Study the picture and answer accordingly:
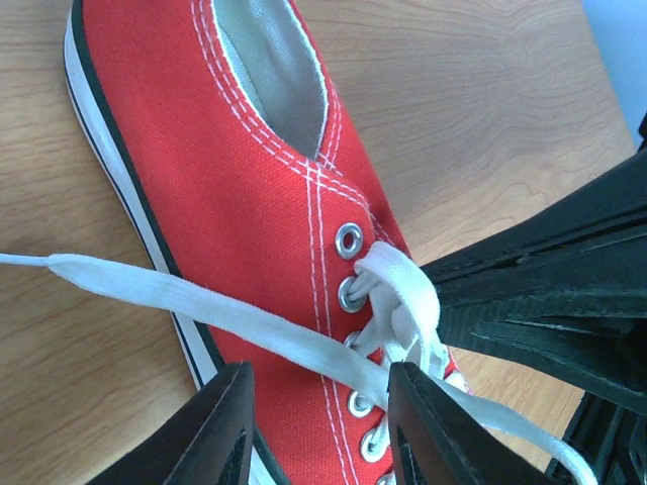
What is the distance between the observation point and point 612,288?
77mm

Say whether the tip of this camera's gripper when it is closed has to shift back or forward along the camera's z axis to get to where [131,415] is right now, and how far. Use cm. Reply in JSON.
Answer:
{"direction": "forward", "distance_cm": 2.7}

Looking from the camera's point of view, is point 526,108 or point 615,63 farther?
point 615,63

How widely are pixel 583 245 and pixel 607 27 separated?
23.85 inches

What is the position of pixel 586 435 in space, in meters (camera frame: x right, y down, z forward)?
(0.198, 0.142, 0.290)

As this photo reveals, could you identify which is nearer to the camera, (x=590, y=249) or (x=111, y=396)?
(x=590, y=249)

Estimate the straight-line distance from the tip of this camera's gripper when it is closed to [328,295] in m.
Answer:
0.022

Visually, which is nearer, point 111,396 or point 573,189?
point 111,396

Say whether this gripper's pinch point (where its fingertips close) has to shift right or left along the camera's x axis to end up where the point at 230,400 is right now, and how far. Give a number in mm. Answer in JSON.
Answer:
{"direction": "left", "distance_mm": 17}

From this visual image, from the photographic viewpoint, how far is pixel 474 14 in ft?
1.020

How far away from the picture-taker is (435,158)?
0.242 m

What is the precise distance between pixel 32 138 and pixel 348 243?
10.3 centimetres

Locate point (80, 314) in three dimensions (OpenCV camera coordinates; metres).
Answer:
(-0.073, 0.021, 0.119)

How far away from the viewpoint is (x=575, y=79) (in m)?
0.420

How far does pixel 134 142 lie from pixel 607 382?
139mm

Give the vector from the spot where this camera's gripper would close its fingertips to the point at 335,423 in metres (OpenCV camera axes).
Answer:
(0.004, 0.016, 0.016)

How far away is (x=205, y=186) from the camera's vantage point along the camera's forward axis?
10.0cm

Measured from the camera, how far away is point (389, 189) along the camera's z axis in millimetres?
212

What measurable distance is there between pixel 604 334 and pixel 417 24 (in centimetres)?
22.9

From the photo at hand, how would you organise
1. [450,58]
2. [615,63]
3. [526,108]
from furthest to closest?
[615,63], [526,108], [450,58]

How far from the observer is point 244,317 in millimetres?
100

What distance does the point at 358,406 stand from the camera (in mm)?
113

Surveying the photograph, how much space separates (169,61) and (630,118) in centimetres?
63.8

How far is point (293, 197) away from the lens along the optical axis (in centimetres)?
9.6

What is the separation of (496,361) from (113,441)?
0.207 metres

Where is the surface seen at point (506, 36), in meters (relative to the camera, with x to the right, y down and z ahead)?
(0.162, -0.180, 0.339)

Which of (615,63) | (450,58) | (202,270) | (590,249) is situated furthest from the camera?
(615,63)
